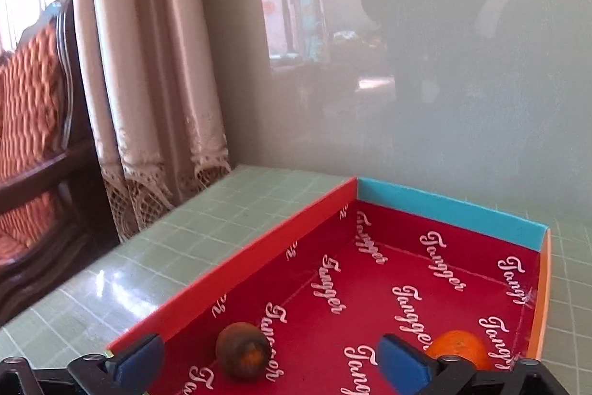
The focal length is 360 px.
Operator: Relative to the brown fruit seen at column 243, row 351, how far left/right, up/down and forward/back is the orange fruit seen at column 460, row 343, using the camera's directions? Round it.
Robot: right 11 cm, up 1 cm, back 3 cm
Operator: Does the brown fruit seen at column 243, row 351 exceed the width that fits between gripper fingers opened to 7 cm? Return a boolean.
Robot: false
